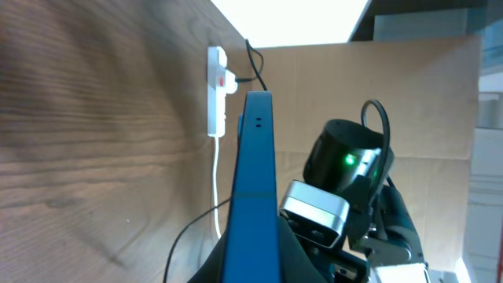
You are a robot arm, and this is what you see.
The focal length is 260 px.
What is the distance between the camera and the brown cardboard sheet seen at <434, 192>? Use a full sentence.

In camera coordinates, the brown cardboard sheet seen at <434, 192> has a depth of 895 mm.

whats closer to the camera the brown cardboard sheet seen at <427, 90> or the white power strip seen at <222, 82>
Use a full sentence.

Checking the brown cardboard sheet seen at <427, 90> against the white power strip seen at <222, 82>, the one with less depth is the white power strip.

